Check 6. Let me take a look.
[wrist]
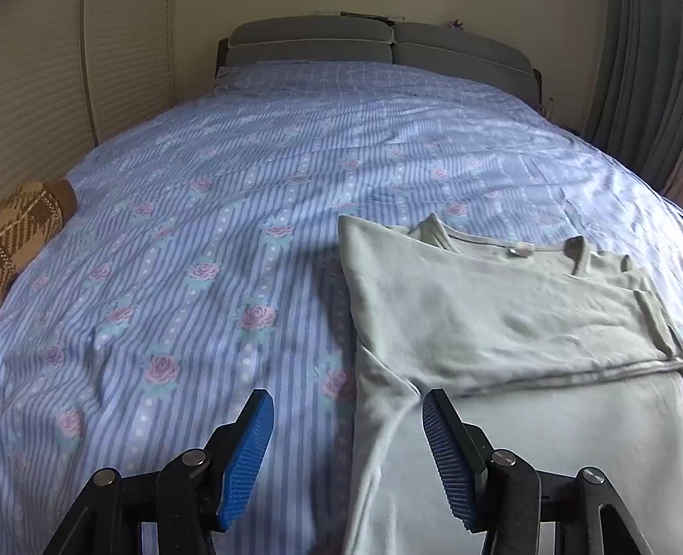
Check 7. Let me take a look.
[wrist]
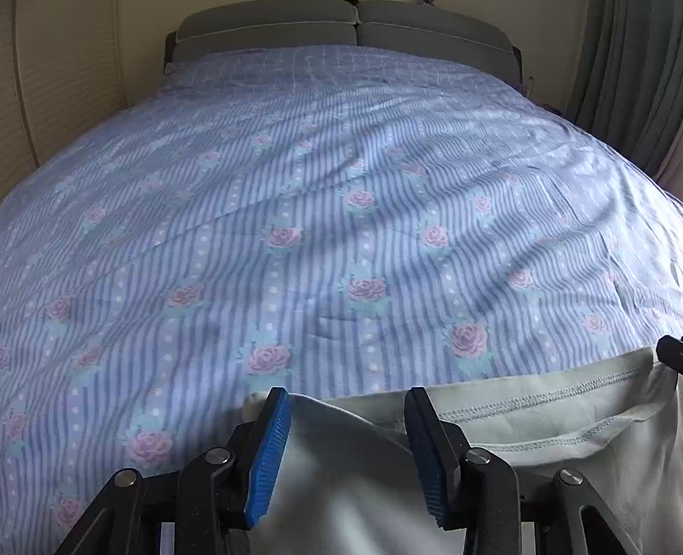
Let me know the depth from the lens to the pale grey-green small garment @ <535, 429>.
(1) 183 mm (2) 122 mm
2
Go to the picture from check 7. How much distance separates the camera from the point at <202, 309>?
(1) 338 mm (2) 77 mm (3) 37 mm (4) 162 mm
4
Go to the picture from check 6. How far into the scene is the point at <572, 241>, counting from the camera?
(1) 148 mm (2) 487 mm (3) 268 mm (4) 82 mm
3
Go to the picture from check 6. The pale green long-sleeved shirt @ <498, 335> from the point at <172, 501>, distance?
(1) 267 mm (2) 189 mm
2
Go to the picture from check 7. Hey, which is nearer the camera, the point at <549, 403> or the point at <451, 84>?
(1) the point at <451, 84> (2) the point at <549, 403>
2
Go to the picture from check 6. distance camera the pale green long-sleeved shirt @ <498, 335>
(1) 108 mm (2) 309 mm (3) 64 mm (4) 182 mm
4
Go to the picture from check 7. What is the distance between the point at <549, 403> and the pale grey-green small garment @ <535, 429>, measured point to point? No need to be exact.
19 mm
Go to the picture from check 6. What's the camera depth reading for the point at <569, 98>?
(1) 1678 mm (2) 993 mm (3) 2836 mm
1
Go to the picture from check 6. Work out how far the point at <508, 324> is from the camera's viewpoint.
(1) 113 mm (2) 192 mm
2
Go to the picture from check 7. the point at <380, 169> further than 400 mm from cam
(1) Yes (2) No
2
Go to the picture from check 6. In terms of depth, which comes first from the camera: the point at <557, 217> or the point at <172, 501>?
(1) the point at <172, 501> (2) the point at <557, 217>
1
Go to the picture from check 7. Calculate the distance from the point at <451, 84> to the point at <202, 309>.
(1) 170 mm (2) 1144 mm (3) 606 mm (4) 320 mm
2
